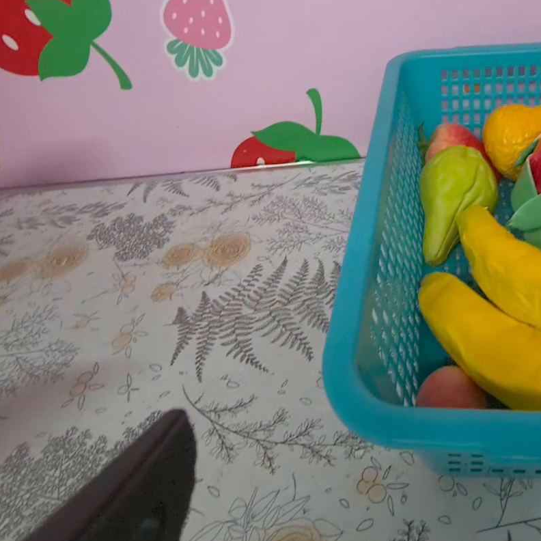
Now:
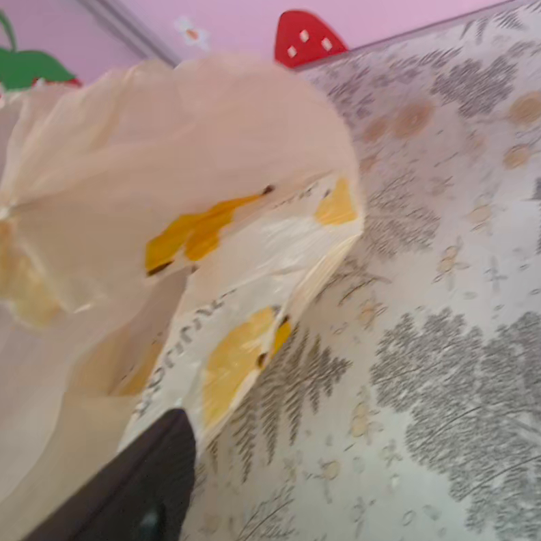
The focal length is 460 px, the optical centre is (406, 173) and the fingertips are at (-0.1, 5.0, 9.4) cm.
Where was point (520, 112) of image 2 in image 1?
[172, 258]
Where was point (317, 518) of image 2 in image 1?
out of view
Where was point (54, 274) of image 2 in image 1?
out of view
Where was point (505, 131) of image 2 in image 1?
[157, 272]
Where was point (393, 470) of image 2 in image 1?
out of view
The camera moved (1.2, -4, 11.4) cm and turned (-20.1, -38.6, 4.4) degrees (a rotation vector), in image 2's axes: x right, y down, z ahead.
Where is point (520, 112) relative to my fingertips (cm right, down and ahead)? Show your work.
In image 1: (172, 258)
Lens distortion: small, but non-square pixels can throw off triangulation
Depth: about 32.1 cm
Right of the camera: about 7.9 cm
Down from the camera: about -4.0 cm
Offset = (right, down, depth) - fingertips = (7.9, -4.0, 32.1) - (-0.1, 5.0, 9.4) = (8.0, -9.0, 22.7) cm
Is that point where the fingertips would close? no
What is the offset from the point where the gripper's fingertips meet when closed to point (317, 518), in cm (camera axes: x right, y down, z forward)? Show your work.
In image 1: out of view, so can't triangulate
Depth: about 23.5 cm
Right of the camera: about -4.6 cm
Down from the camera: about 16.5 cm
Offset = (right, down, depth) - fingertips = (-4.6, 16.5, 23.5) - (-0.1, 5.0, 9.4) = (-4.5, 11.5, 14.1) cm
Is that point where the fingertips would close? no
